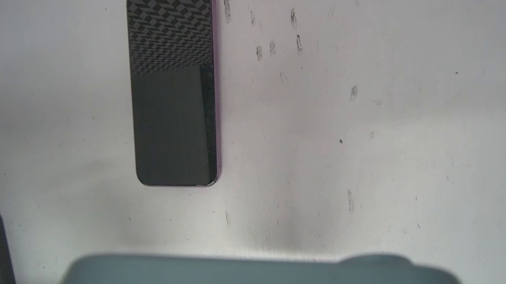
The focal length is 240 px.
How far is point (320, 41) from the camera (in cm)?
18.4
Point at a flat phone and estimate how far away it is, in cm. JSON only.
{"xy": [174, 84], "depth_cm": 19.3}
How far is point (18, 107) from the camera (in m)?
0.222
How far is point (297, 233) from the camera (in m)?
0.193
